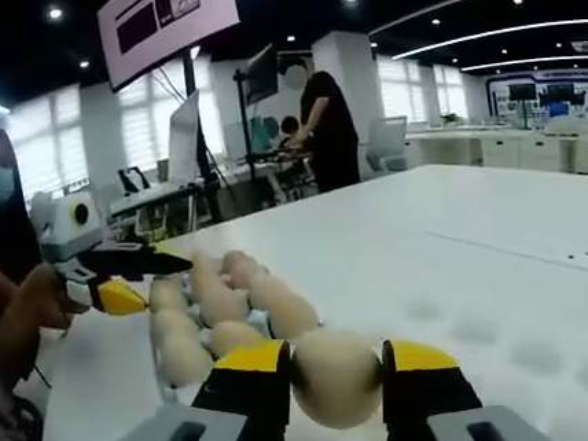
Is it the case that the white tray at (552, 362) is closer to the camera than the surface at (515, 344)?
yes

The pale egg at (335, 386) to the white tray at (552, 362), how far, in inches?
6.6 in

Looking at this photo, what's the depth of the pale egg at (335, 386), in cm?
9.5 cm

